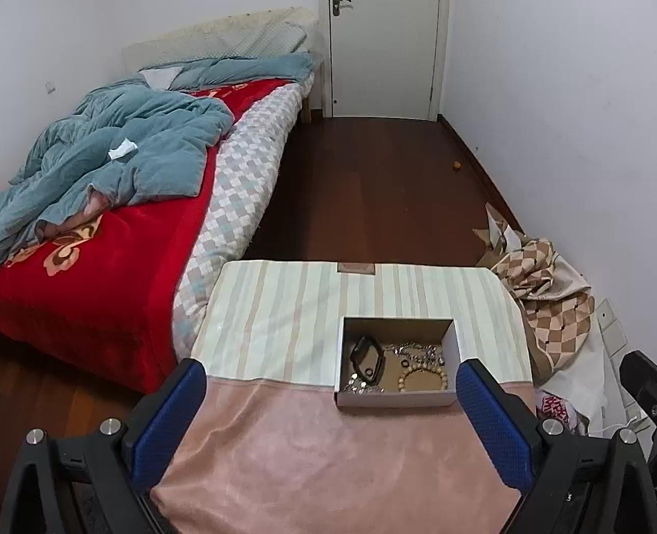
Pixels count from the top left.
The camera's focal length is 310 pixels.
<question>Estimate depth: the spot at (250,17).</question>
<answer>Somewhere near 1557 mm.</answer>
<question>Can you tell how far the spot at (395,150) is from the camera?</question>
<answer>Somewhere near 1863 mm.</answer>
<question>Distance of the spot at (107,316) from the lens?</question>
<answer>Looks like 495 mm.</answer>
